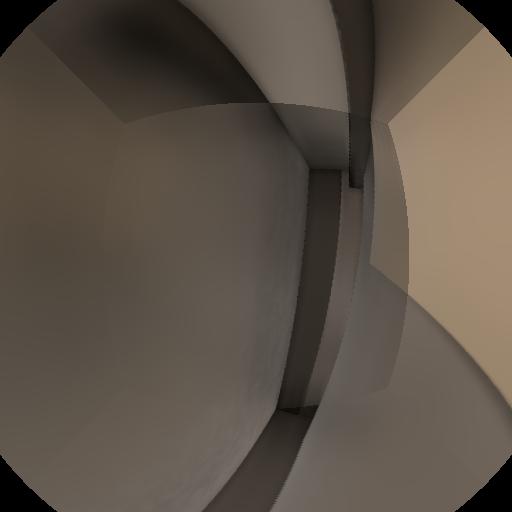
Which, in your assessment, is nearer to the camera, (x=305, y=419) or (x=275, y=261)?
(x=275, y=261)

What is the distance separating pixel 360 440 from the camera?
99mm

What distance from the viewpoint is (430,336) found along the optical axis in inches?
2.77

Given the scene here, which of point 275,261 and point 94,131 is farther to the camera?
point 275,261

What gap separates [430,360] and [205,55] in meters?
0.386

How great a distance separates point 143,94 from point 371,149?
44.6cm

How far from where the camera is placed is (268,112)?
363 mm

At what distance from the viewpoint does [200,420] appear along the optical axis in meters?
0.268

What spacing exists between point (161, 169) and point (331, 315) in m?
0.846

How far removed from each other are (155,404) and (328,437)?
0.946 ft

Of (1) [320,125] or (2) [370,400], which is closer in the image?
(2) [370,400]

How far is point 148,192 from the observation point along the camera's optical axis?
0.161m

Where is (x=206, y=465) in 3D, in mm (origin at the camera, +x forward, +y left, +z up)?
(287, 130, -552)

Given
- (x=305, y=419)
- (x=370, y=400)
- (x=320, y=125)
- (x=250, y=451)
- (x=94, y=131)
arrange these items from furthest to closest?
(x=305, y=419), (x=250, y=451), (x=320, y=125), (x=370, y=400), (x=94, y=131)

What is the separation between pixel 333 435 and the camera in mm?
195

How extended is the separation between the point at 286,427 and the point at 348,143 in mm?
1368

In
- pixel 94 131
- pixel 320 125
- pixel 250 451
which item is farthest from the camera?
pixel 250 451

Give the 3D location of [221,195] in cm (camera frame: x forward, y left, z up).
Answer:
(26.8, 4.9, 8.7)

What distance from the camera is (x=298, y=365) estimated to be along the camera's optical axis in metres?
0.881

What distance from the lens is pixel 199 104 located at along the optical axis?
0.188m

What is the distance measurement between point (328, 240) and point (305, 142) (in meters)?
0.415

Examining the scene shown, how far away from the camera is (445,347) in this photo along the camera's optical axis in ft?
0.173

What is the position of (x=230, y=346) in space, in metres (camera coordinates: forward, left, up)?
(0.348, 0.049, -0.175)
